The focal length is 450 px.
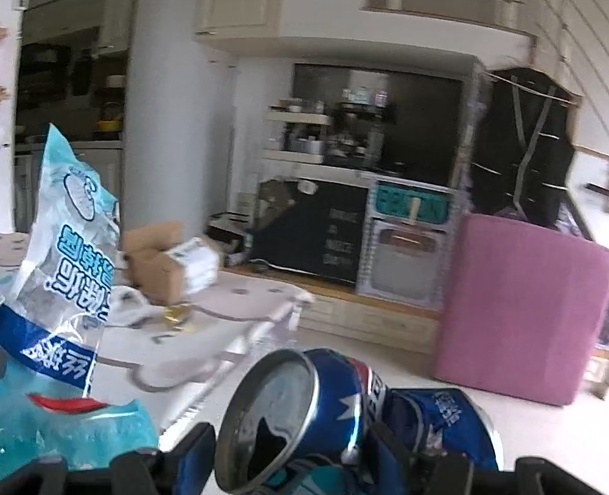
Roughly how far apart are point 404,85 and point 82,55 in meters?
2.381

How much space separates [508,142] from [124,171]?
6.650 ft

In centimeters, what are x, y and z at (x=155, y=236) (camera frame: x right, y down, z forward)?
(-21.9, -2.0, 63.8)

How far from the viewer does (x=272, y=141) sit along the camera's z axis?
228.2cm

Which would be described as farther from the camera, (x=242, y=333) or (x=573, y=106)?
(x=573, y=106)

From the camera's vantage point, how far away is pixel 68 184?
0.227 metres

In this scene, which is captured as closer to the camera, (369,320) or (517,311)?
(517,311)

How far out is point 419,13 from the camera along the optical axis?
177.1 cm

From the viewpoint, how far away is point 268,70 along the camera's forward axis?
8.291 ft

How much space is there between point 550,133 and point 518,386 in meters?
1.110

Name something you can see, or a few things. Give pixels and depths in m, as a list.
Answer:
- blue can (345, 446): 0.113 m

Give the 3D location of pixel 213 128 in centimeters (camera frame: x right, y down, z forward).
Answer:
(-52.0, -70.2, 251.2)

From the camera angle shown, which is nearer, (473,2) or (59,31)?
(473,2)

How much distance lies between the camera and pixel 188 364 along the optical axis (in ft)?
1.401

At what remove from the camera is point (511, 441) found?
4.811 feet

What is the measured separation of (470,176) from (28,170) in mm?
2799

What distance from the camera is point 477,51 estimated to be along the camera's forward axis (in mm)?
1729

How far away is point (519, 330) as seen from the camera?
67.49 inches
